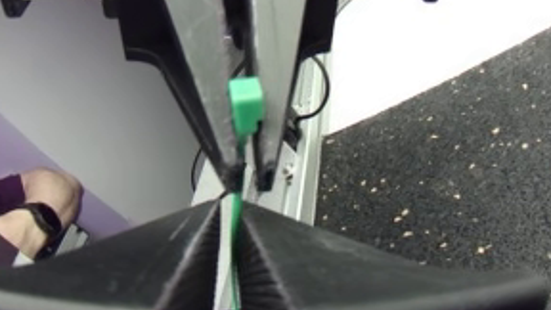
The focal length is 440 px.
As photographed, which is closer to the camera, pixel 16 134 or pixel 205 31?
pixel 205 31

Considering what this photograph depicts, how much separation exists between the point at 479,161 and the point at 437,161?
4.2 centimetres

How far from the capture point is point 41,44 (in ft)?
4.70

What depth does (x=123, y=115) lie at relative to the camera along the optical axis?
1.67 metres

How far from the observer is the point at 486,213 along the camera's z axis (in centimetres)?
30.7

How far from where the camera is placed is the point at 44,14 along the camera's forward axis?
1.47 meters

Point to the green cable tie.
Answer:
(234, 228)

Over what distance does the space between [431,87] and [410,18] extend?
0.17m

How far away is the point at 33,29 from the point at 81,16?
24.1 centimetres

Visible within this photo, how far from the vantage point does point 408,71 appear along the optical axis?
1.622ft

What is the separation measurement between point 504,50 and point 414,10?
21.1cm

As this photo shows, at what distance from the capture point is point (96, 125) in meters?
1.56

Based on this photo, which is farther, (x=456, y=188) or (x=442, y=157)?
(x=442, y=157)

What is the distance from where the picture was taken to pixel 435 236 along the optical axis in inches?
12.86

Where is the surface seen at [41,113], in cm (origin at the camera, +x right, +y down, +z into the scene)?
(-83.0, -12.8, 138.5)

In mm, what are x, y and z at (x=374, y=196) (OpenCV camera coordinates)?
(92, 40, 399)

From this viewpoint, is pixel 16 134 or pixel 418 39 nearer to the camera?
pixel 418 39

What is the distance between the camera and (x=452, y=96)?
408mm
